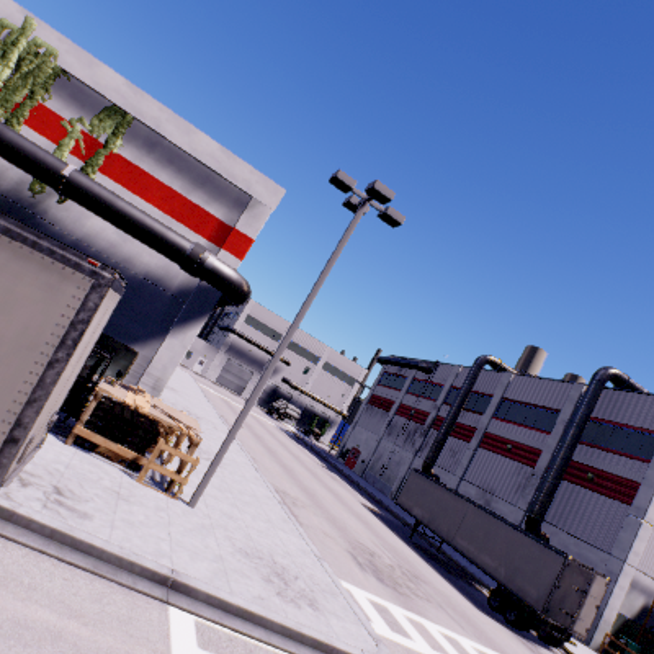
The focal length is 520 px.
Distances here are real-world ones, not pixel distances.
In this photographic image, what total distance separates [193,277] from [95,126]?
6586 mm

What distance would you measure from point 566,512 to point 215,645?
31307 mm

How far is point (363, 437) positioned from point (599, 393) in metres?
32.7

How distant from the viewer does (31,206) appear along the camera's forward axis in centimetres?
1866

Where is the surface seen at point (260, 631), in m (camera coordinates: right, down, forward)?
(-1.20, 5.54, 9.53)

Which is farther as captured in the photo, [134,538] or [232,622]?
[134,538]

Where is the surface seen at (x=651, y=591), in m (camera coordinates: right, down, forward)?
(18.29, 14.87, 29.61)

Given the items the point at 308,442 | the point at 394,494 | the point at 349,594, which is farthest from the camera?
the point at 308,442

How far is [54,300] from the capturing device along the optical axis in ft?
19.5

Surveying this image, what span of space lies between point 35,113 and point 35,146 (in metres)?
2.05

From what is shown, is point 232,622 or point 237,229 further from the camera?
point 237,229

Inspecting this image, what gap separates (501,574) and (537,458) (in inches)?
577

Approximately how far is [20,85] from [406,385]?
161 ft

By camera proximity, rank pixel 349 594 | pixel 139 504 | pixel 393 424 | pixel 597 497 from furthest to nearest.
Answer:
1. pixel 393 424
2. pixel 597 497
3. pixel 349 594
4. pixel 139 504

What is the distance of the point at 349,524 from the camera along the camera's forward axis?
26222 millimetres

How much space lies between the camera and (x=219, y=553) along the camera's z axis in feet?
38.1

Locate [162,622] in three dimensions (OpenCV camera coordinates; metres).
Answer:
(-2.57, 4.61, 8.20)

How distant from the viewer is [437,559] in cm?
3092

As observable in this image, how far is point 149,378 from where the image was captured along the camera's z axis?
19.8 meters

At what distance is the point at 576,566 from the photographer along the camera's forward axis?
74.5 feet

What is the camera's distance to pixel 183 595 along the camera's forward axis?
9.25 meters

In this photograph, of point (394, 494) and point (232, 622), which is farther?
point (394, 494)

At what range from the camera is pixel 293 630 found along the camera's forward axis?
9.92 metres
